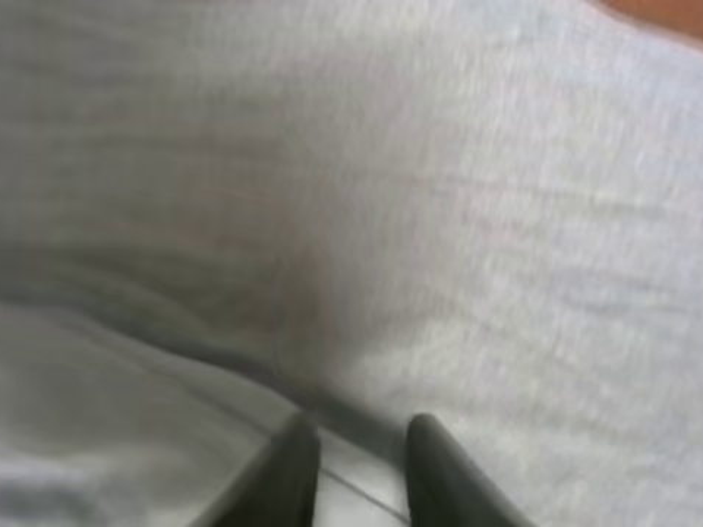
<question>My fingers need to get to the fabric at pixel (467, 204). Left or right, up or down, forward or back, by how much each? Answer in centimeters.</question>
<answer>right: 3.6 cm / up: 2.2 cm / forward: 8.2 cm</answer>
